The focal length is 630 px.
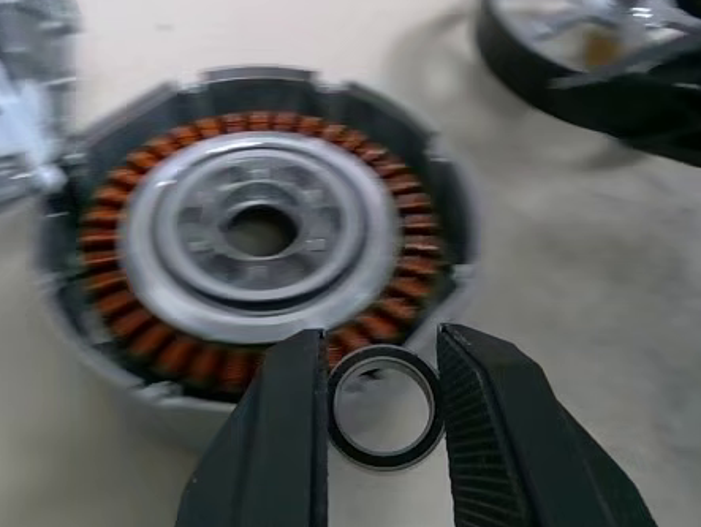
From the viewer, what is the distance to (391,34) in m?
0.222

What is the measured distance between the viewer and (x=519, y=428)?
0.068 m

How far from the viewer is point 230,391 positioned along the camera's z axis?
116 mm

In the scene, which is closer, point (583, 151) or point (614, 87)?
point (614, 87)

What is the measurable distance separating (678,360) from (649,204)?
50 mm

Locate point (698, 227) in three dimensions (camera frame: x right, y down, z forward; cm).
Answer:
(9.5, -1.0, 17.5)

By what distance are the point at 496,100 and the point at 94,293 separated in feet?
0.455

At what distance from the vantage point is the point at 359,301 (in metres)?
0.126

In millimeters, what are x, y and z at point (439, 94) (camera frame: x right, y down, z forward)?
(28, -54, 204)

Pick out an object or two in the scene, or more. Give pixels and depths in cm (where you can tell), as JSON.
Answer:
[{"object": "small dark ring", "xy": [385, 437]}, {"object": "motor housing", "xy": [258, 238], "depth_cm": 14.4}]

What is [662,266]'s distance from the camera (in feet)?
0.542

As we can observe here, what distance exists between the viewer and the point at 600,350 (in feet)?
0.487

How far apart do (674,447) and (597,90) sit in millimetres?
78

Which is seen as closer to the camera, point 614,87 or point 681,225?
point 614,87

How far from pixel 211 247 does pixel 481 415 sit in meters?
0.076

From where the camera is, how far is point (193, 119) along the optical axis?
15.6 centimetres

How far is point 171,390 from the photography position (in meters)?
0.114

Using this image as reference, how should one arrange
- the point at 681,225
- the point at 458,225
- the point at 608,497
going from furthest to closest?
the point at 681,225 > the point at 458,225 > the point at 608,497
